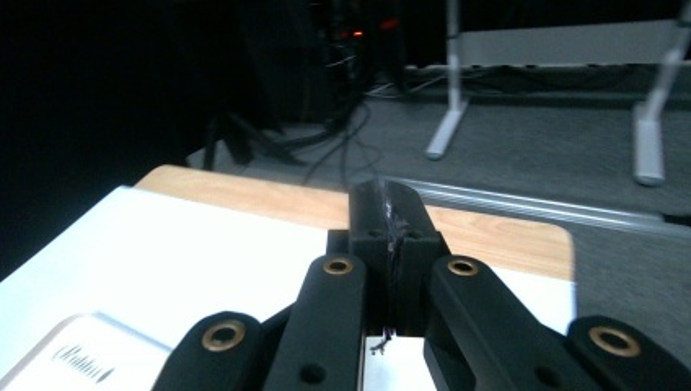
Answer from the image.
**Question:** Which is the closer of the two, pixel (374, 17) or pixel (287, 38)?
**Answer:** pixel (287, 38)

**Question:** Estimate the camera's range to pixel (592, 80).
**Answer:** approximately 1.73m

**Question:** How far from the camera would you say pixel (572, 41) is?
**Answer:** approximately 1.35m

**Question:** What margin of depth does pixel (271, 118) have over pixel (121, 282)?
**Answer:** approximately 1.27m

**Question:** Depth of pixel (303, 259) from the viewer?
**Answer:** approximately 0.48m

